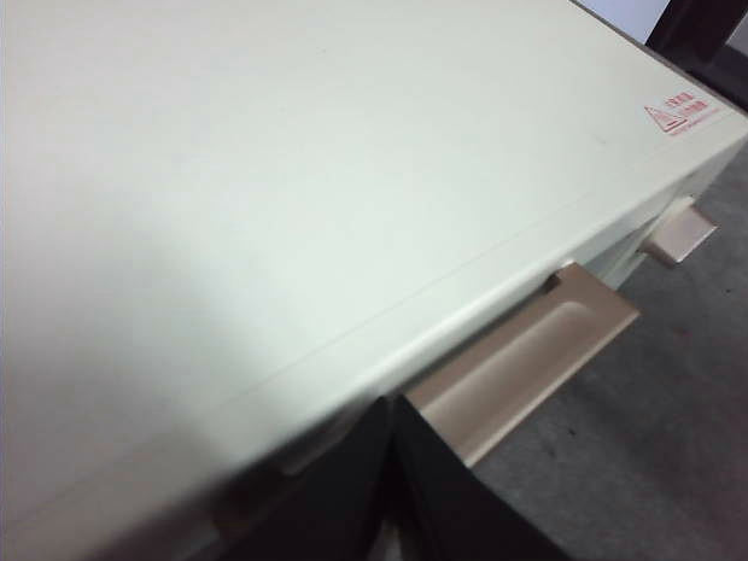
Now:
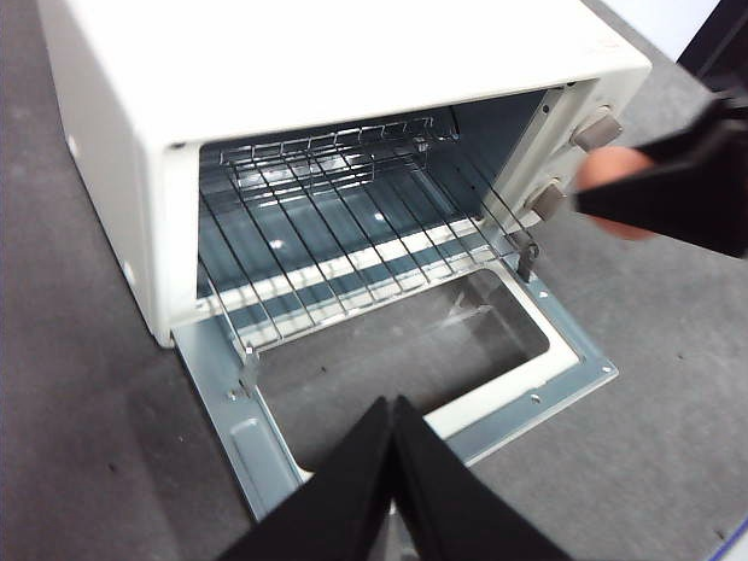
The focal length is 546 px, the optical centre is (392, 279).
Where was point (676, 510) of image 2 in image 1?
out of view
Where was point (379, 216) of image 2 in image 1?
hidden
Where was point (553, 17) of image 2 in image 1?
[599, 76]
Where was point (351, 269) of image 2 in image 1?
hidden
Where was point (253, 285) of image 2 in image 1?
out of view
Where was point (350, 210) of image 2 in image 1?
hidden
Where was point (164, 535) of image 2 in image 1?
out of view
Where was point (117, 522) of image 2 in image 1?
out of view
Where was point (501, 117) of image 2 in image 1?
hidden
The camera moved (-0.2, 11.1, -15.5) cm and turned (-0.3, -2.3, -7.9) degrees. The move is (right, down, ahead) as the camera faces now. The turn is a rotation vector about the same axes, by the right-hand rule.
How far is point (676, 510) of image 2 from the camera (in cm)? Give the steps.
Same point in image 1: out of view, so can't triangulate
Estimated depth: about 42.4 cm
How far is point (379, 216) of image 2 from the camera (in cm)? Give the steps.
Same point in image 1: hidden, so can't triangulate
Estimated depth: about 49.5 cm
